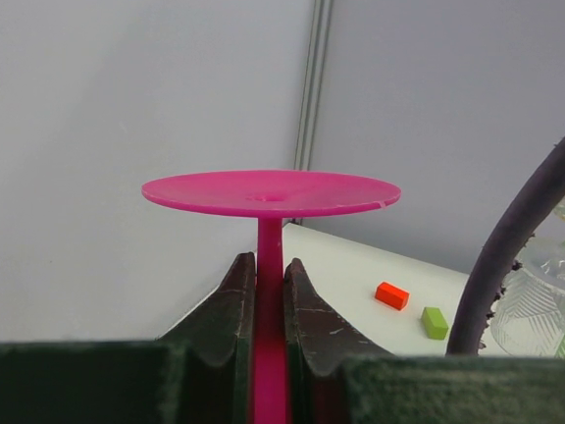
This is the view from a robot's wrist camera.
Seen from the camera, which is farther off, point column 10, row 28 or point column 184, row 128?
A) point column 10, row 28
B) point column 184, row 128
B
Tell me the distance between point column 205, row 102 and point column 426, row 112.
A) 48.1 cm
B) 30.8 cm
A
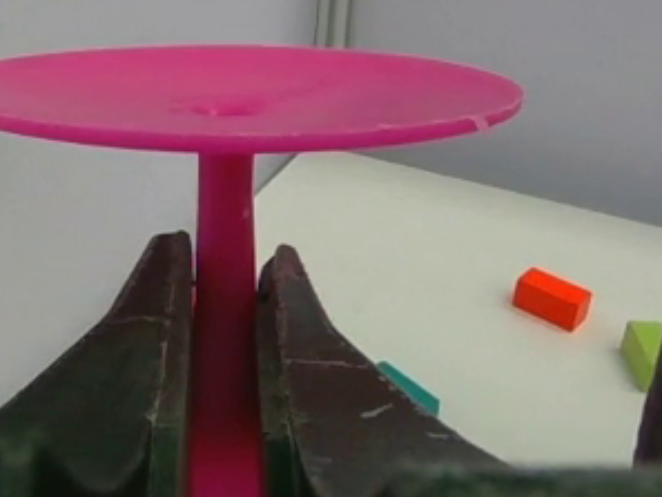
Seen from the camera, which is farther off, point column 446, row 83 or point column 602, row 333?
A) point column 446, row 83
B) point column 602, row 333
B
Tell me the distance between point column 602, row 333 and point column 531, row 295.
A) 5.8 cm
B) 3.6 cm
A
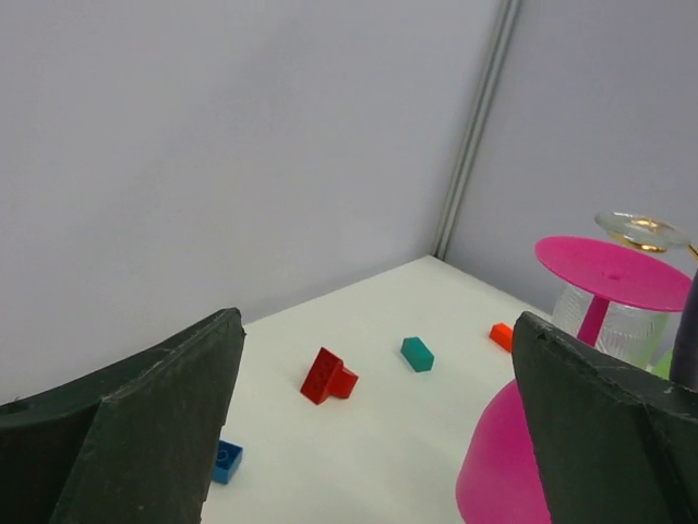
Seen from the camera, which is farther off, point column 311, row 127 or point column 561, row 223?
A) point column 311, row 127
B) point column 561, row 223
B
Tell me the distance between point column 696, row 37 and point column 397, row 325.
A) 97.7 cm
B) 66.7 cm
B
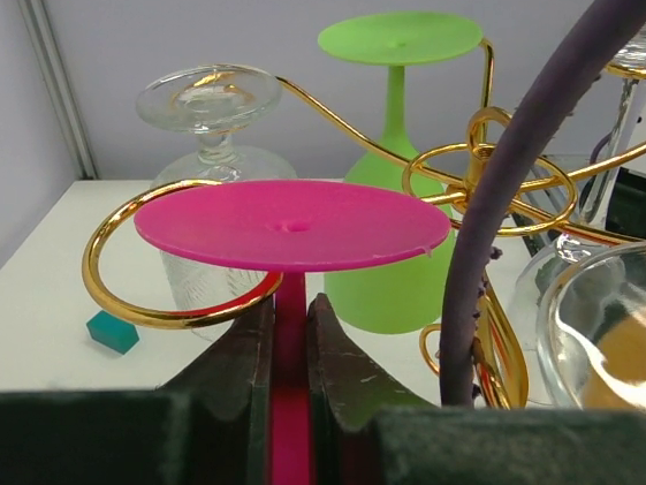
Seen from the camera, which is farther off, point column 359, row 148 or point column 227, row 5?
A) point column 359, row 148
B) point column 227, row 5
A
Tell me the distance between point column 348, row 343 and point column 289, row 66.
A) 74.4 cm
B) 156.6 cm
A
